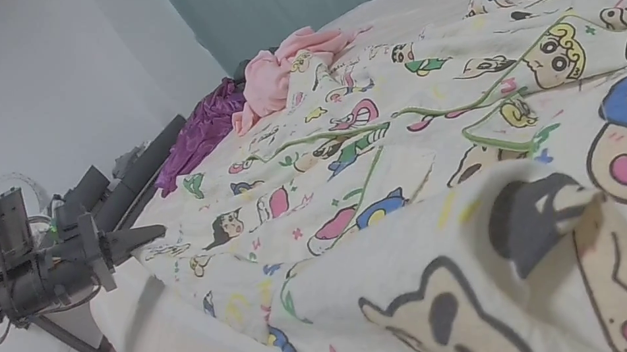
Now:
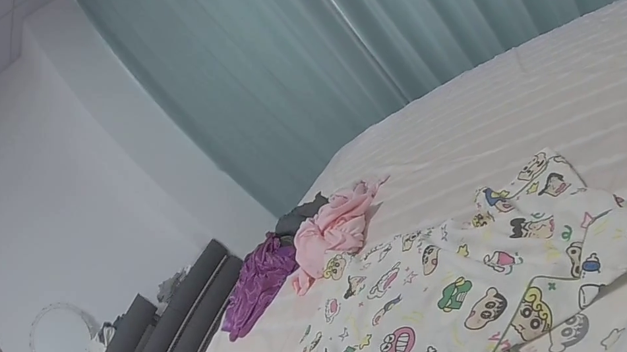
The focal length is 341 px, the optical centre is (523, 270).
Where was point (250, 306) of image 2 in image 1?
[188, 154]
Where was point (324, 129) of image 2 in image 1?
[316, 7]
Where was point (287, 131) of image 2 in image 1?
[276, 5]
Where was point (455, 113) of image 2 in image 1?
out of view
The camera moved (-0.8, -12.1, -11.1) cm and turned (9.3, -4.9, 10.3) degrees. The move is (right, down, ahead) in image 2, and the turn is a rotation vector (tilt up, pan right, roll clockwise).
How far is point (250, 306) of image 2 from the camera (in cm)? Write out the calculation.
Match in image 1: (188, 154)
Lens distortion: too large to triangulate
Estimated depth ≈ 71.6 cm
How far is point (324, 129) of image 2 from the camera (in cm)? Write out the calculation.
Match in image 1: (316, 7)
Lens distortion: too large to triangulate
Estimated depth ≈ 180.7 cm
